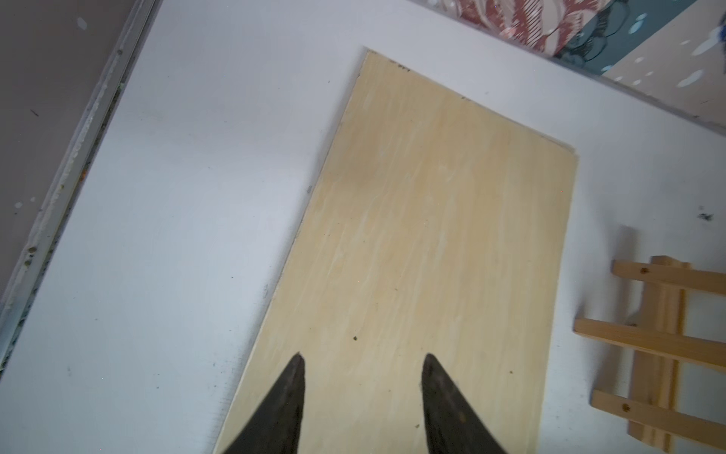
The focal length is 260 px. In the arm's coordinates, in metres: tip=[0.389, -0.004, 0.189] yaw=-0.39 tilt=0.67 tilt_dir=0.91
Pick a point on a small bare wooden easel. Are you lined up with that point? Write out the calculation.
Small bare wooden easel: pixel (661, 345)
Going straight down, the gripper lands at: (327, 307)
Offset right in the picture: about 0.303 m
Offset up in the picture: about -0.033 m
Picture right, in the arm's axes = (cos(yaw), sin(yaw)) = (cos(-0.39), sin(-0.39)) = (0.925, -0.380)
Picture up, in the arm's axes = (-sin(yaw), cos(yaw)) = (0.380, 0.925)
Move = offset right * picture right + offset up * picture up = 0.303 * (0.925, -0.380) + (-0.033) * (0.380, 0.925) = (0.268, -0.146) m
Target = tip + move = (0.389, -0.004) + (0.268, -0.146) = (0.657, -0.150) m
Length of the move = sqrt(0.268^2 + (-0.146)^2) = 0.305 m
Lined up (within 0.02 m)? 0.305 >= 0.02, so no
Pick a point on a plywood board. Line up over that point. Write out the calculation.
Plywood board: pixel (422, 267)
Going straight down, the gripper lands at: (327, 307)
Offset right in the picture: about 0.100 m
Offset up in the picture: about 0.037 m
Picture right, in the arm's axes = (cos(yaw), sin(yaw)) = (cos(-0.39), sin(-0.39)) = (0.925, -0.380)
Picture up, in the arm's axes = (-sin(yaw), cos(yaw)) = (0.380, 0.925)
Move = offset right * picture right + offset up * picture up = 0.100 * (0.925, -0.380) + 0.037 * (0.380, 0.925) = (0.107, -0.004) m
Target = tip + move = (0.389, -0.004) + (0.107, -0.004) = (0.496, -0.008) m
Length of the move = sqrt(0.107^2 + (-0.004)^2) = 0.107 m
Lined up to begin with (within 0.02 m)? 0.107 >= 0.02, so no
